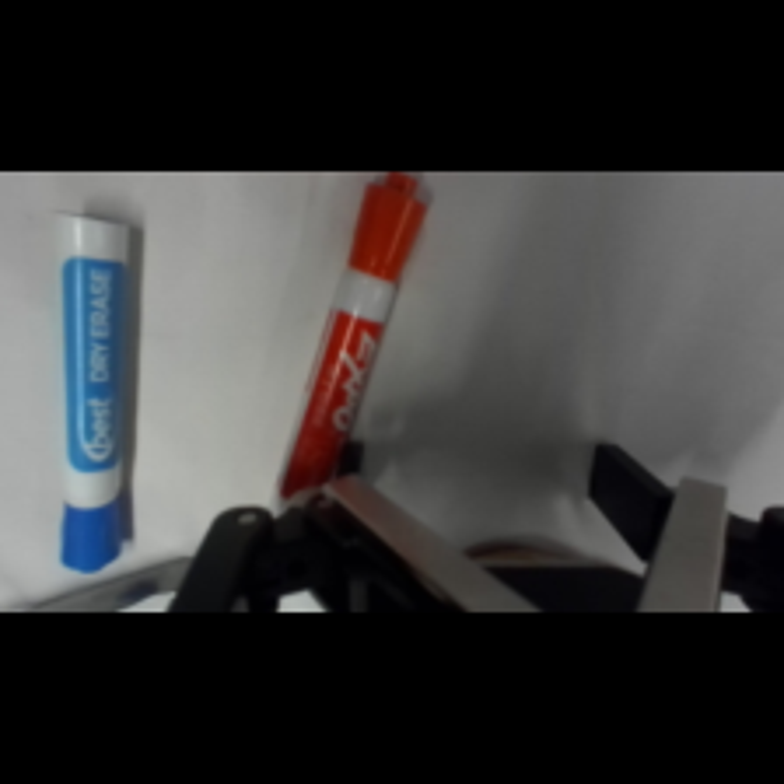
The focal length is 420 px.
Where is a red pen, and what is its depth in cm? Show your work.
Position in the image: (390, 222)
Edges: (327, 333), (377, 349)
Size in the image = sqrt((377 - 327)^2 + (349 - 333)^2) = 52 px
Actual size: about 1.6 cm
Distance from the camera = focal length * actual size / size in the image = 420 * 1.6 / 52 = 12.9 cm
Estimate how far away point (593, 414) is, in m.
0.14
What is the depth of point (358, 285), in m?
0.12
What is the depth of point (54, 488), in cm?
14.4
